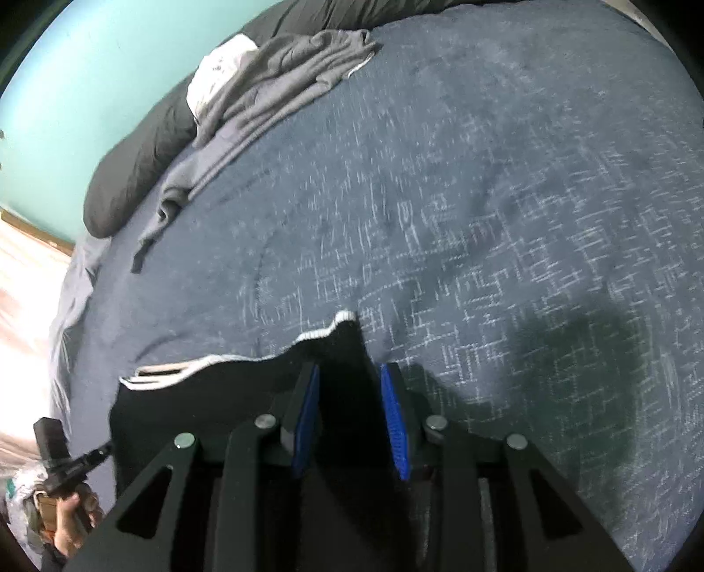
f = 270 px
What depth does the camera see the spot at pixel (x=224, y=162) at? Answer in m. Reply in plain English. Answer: The spot at pixel (x=224, y=162) lies at roughly 0.363 meters from the camera.
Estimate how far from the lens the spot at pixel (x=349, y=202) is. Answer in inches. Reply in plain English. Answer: The depth of the spot at pixel (x=349, y=202) is 7.6 inches.
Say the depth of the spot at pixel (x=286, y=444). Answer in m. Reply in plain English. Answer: Seen from the camera, the spot at pixel (x=286, y=444) lies at a depth of 0.072 meters.
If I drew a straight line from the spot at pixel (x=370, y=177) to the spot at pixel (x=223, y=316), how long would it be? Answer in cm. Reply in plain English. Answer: The Euclidean distance from the spot at pixel (x=370, y=177) to the spot at pixel (x=223, y=316) measures 16.8 centimeters.
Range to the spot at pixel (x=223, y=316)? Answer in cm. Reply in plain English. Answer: From where the picture was taken, the spot at pixel (x=223, y=316) is about 21.7 centimeters away.
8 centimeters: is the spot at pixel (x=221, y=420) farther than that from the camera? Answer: Yes
